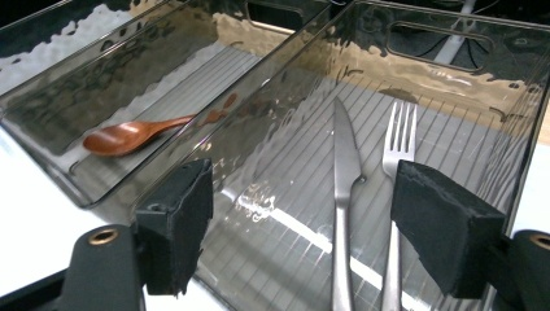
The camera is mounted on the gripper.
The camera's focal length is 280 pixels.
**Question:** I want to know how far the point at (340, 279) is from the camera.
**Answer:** 0.179 meters

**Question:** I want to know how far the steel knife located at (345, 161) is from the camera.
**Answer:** 0.236 meters

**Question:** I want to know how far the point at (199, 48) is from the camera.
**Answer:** 0.366 meters

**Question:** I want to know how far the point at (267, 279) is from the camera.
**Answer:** 0.190 meters

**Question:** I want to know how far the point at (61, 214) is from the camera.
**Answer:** 0.249 meters

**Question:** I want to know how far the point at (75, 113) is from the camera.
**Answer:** 0.284 meters

